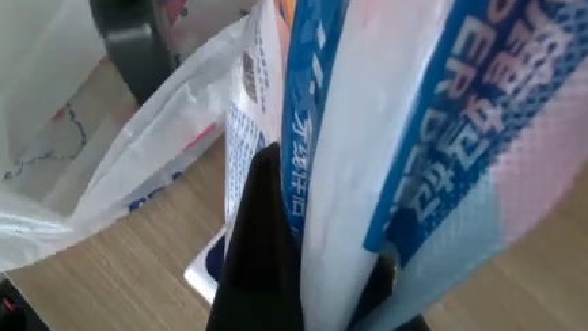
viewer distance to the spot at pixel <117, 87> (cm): 30.5
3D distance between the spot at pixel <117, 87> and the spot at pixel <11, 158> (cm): 8.7
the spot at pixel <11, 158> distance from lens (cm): 28.4
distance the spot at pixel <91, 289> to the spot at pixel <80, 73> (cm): 15.2
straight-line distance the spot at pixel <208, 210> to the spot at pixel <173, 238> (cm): 3.1
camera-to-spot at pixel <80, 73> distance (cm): 30.6
